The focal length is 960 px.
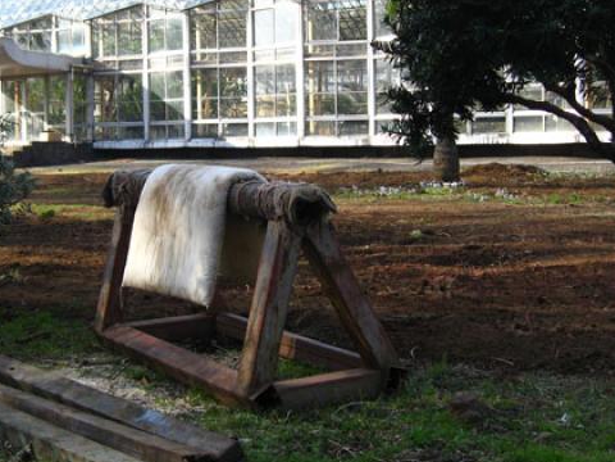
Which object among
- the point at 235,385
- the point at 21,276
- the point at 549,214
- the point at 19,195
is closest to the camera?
the point at 235,385

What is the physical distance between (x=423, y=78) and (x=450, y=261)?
5110mm

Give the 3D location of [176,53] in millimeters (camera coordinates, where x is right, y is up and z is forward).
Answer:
(-4811, 6503, 34870)

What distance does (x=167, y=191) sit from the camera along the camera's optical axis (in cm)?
592

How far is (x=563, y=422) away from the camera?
4896 mm

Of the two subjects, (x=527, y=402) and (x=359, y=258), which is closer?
(x=527, y=402)

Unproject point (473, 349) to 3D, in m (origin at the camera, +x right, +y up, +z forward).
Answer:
(1.06, -0.76, 6.30)

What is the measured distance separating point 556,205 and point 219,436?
11.8 m

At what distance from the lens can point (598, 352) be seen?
6116 millimetres

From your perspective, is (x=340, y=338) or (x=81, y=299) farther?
(x=81, y=299)

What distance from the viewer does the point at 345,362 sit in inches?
226

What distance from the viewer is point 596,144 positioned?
4933mm

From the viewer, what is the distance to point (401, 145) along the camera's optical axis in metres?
5.18

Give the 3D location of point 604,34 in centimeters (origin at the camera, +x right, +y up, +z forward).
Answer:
(140, 93, 460)

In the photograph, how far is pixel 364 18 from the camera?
31.2m

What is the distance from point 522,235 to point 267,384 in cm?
684

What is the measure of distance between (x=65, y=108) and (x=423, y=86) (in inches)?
1337

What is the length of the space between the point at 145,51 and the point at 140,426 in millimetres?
32429

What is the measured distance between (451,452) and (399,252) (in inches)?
229

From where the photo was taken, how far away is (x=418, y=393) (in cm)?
548

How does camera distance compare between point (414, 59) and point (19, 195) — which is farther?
point (19, 195)

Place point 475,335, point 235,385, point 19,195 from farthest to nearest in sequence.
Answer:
point 19,195 > point 475,335 > point 235,385

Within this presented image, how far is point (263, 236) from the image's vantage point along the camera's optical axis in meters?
5.75
